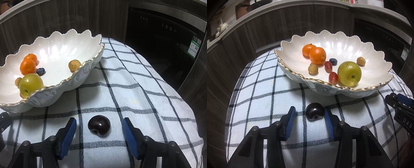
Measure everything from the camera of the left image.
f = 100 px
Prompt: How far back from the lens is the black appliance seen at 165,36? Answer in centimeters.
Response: The depth is 36.9 cm.

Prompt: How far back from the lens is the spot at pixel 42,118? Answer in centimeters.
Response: The depth is 12.9 cm.

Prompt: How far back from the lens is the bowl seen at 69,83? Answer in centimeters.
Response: The depth is 11.6 cm.

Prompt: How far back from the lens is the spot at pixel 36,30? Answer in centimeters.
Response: The depth is 51.5 cm.

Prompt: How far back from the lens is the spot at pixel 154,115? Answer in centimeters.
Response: The depth is 12.2 cm.

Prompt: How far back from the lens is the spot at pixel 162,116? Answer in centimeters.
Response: The depth is 12.8 cm.

